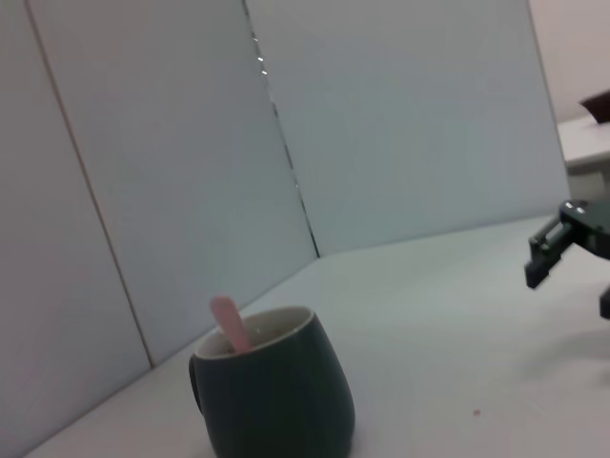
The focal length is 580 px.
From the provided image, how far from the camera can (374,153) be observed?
900mm

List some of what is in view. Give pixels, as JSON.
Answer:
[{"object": "spoon", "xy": [229, 324]}]

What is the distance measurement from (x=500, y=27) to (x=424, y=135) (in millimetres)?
173

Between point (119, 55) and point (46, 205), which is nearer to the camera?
point (46, 205)

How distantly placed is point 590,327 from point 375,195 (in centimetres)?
51.3

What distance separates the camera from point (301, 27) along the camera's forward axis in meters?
0.90

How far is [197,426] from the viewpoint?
468 millimetres

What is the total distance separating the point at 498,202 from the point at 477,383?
496 mm

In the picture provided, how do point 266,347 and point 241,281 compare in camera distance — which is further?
point 241,281

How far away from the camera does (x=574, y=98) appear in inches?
88.62

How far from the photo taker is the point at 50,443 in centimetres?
53.3

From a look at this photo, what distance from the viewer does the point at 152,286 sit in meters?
0.67

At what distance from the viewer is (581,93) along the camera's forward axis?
2.23m

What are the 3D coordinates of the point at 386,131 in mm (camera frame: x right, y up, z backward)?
(133, 152, -883)

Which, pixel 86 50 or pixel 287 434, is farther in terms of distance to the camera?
pixel 86 50

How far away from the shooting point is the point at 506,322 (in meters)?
0.48

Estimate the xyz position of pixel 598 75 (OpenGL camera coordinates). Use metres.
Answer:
(1.120, 0.582, -2.193)

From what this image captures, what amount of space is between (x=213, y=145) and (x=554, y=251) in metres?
0.52
